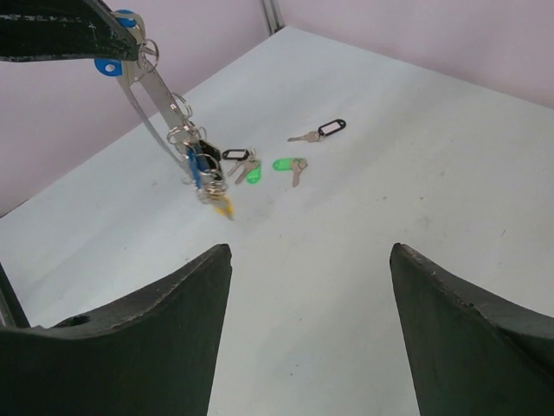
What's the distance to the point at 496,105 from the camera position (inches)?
~20.9 in

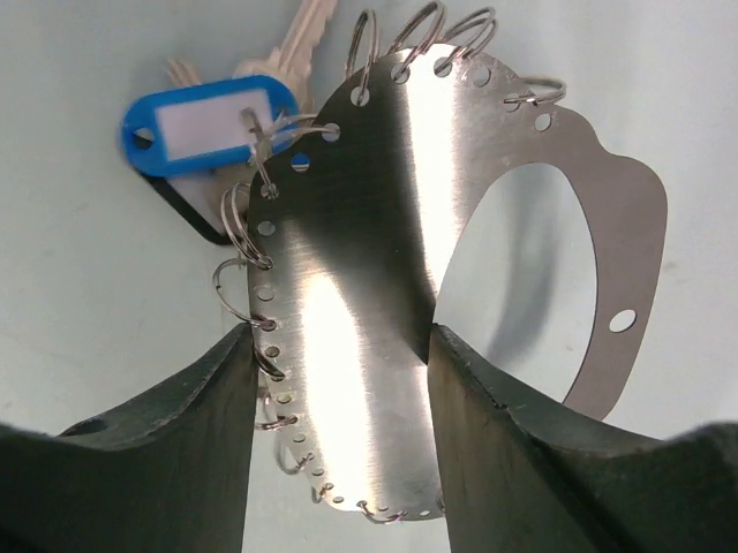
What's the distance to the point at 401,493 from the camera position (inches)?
~6.4 in

